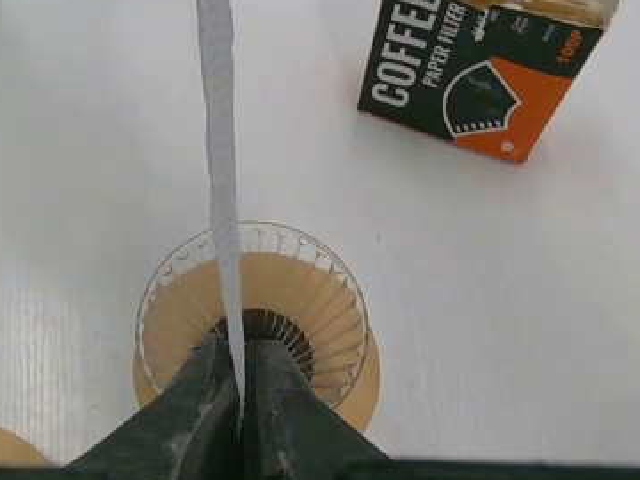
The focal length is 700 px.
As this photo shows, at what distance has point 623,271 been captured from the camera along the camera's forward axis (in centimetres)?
50.9

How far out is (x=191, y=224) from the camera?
48.5cm

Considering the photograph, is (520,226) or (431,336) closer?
(431,336)

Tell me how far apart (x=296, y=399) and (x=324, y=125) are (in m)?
0.45

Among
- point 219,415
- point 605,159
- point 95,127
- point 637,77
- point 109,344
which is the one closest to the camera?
point 219,415

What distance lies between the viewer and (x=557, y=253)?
1.672ft

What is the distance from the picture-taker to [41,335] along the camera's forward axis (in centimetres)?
43.3

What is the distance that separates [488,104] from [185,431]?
17.60 inches

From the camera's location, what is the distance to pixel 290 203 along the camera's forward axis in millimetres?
503

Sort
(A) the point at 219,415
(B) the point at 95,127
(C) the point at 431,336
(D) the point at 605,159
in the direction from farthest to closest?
(D) the point at 605,159
(B) the point at 95,127
(C) the point at 431,336
(A) the point at 219,415

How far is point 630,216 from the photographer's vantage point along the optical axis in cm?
53.2

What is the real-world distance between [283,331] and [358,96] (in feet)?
0.87

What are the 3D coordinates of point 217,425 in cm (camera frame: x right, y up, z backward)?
(-1.4, -2.5, -9.2)

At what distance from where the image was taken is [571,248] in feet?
1.68

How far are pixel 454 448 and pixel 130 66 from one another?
370 mm

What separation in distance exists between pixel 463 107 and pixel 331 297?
220 mm

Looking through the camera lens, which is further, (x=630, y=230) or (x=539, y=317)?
(x=630, y=230)

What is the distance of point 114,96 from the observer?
0.53m

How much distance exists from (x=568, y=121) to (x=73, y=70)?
0.39 meters

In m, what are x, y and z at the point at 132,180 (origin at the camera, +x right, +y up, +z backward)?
(-0.136, 0.043, -0.496)

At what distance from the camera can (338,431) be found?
93 mm

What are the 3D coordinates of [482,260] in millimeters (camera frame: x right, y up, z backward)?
(112, -15, -499)
